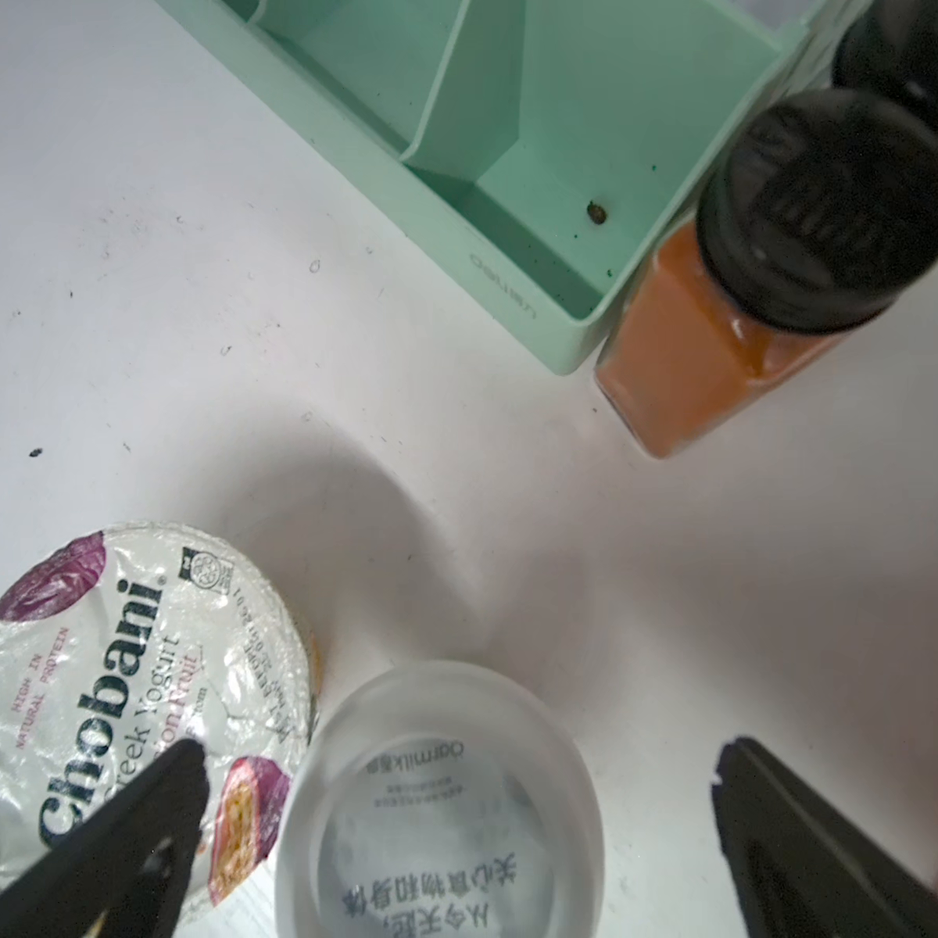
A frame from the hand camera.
1. From the camera's view, is it false that the Chobani cup is to the right of the gripper?
Options: yes | no
yes
2. If the photo is rotated 180 degrees, on which side of the jar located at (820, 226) does the Chobani cup appear, right or left?
Options: left | right
right
3. Reading the photo left to right like a line of English text, do you come to the jar after or before the photo's centre?
Options: before | after
after
